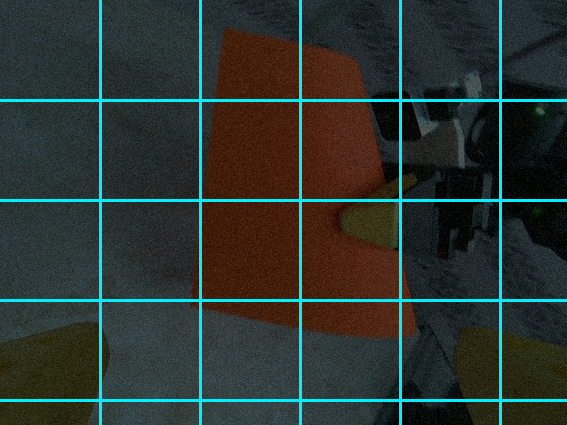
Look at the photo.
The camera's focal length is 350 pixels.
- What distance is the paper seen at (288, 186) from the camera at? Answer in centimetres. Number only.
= 21.8
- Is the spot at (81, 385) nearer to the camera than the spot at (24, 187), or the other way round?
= spot at (81, 385)
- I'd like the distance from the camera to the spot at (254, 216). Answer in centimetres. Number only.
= 21.7
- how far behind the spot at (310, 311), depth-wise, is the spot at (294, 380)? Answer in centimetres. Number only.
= 16.8
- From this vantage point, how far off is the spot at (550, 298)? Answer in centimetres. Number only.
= 63.8
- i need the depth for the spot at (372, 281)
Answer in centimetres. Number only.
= 24.1
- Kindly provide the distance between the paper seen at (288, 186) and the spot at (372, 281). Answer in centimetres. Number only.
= 9.0
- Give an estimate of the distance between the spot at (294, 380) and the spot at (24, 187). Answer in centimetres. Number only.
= 32.7
